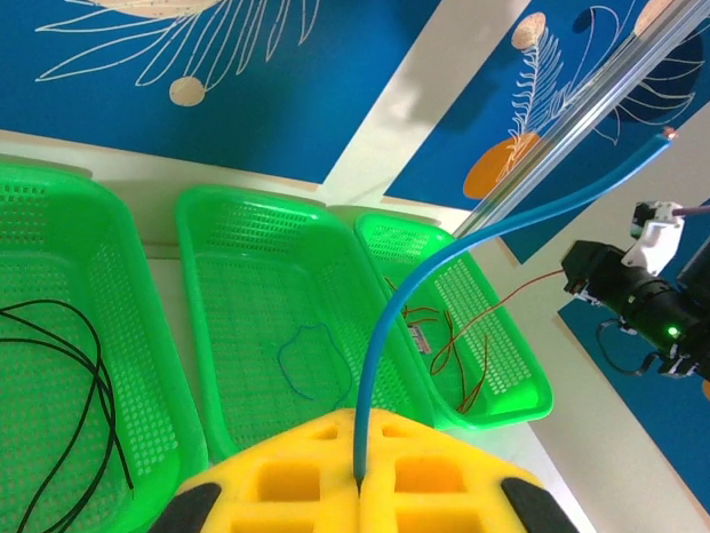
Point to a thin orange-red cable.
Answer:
[519,288]

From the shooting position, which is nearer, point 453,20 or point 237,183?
point 453,20

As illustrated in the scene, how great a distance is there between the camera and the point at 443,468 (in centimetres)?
7.2

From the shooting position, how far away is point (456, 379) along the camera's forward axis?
0.731 metres

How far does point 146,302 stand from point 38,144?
199 millimetres

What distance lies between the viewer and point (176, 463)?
0.354m

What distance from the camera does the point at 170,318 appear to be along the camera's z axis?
1.712 feet

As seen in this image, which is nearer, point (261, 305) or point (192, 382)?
point (192, 382)

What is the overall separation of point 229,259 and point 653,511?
753 millimetres

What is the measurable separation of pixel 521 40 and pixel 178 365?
0.583m

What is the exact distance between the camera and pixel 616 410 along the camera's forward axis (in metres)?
0.735

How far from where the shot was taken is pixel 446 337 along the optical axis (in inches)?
31.01

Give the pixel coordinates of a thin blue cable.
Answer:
[280, 363]

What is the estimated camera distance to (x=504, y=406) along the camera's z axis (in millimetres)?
712

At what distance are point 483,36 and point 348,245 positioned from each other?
327 millimetres

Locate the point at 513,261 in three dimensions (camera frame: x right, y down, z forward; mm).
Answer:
(311, -10, 880)

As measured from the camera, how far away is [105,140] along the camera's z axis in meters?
0.469

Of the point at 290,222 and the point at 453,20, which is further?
the point at 290,222

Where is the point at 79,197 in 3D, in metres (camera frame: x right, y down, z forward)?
(-0.286, -0.072, 0.463)
